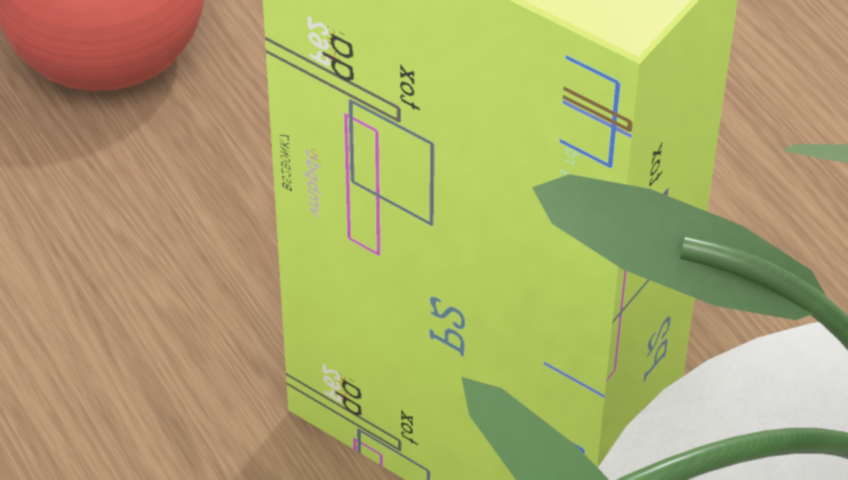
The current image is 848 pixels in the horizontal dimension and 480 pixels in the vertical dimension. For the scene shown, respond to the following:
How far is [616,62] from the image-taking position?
0.443 m

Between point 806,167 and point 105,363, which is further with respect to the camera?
point 806,167

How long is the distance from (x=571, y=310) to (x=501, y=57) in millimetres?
67

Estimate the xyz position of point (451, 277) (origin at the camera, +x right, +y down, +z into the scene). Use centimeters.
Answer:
(0.6, 0.8, 52.3)

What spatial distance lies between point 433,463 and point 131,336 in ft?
0.313

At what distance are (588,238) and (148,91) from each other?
0.329 meters

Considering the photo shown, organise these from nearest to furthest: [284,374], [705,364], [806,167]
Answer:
[705,364] → [284,374] → [806,167]

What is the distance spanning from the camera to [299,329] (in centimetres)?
57.8

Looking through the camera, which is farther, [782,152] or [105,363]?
[782,152]

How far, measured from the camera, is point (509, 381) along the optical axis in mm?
536

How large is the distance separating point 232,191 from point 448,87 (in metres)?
0.189

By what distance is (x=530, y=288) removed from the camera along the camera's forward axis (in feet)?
1.664

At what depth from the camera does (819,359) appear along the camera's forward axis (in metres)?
0.467

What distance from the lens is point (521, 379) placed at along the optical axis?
532mm

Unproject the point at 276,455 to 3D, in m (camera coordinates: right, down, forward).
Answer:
(-0.037, 0.054, 0.599)

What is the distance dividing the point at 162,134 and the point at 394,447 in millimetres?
135

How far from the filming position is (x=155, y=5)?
2.131 ft

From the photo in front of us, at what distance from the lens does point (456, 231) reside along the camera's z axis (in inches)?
20.09

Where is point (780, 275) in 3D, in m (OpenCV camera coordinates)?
(0.056, 0.006, 0.374)

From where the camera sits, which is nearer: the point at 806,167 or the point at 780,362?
the point at 780,362

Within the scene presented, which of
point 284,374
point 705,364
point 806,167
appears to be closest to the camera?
point 705,364

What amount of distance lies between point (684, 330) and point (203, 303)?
147 mm

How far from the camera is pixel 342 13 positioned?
0.485 metres
